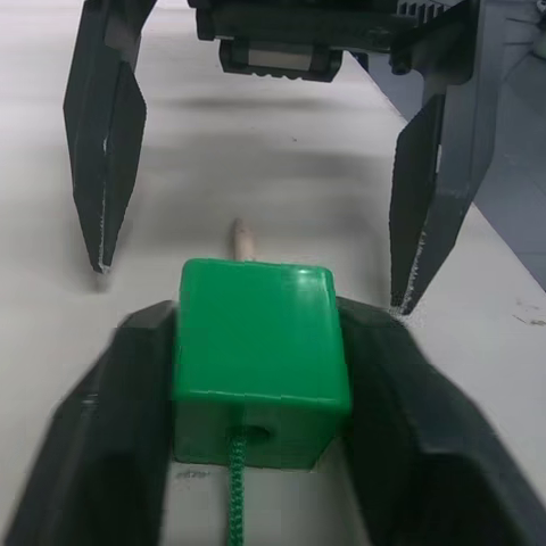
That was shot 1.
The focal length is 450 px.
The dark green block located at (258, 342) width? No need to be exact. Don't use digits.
Three centimetres
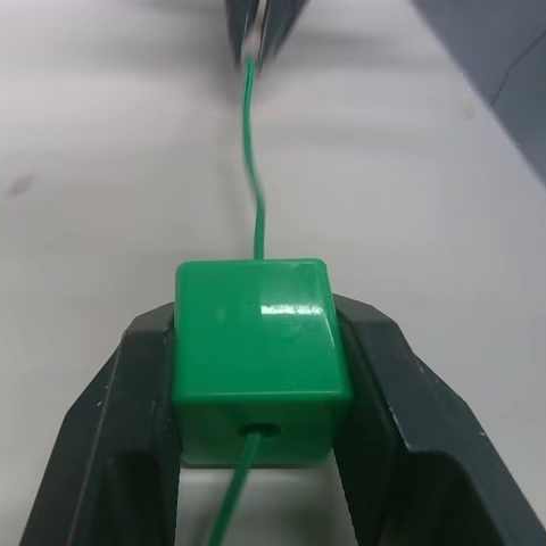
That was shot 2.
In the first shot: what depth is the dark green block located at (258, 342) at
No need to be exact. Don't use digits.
Eight centimetres
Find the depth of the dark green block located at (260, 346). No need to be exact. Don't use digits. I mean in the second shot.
Seven centimetres
